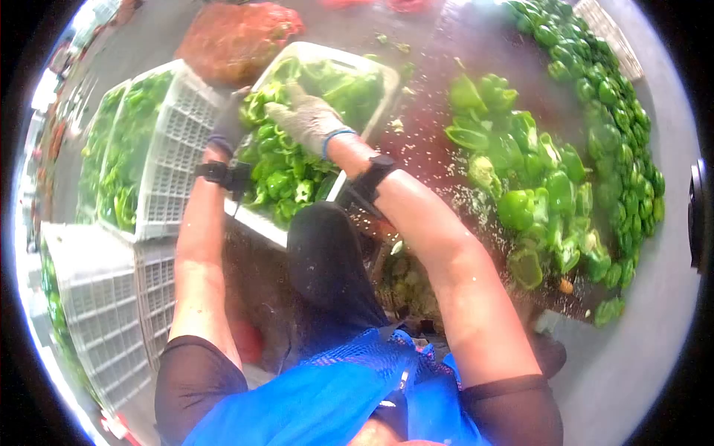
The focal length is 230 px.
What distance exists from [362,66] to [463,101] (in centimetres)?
30.3

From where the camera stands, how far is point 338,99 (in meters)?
0.505

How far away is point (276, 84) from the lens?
0.355 metres

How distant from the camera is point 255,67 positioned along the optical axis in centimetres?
60.9

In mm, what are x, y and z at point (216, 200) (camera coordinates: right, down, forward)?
(-232, -25, 321)

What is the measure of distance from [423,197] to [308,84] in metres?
0.477

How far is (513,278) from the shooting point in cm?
41.3

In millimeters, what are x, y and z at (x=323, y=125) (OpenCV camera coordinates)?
(-46, -116, 278)

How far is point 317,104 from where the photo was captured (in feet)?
0.961

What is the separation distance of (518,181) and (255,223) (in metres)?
0.633

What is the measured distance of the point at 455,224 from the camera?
0.744 feet

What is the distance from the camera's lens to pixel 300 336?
1.163ft

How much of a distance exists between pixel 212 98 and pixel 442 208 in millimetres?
748

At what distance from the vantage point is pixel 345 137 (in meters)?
0.277

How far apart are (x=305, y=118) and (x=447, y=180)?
0.945 ft

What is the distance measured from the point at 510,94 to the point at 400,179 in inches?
14.04

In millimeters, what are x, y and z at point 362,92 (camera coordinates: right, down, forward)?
(8, -295, 494)

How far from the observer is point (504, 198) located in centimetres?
39.1
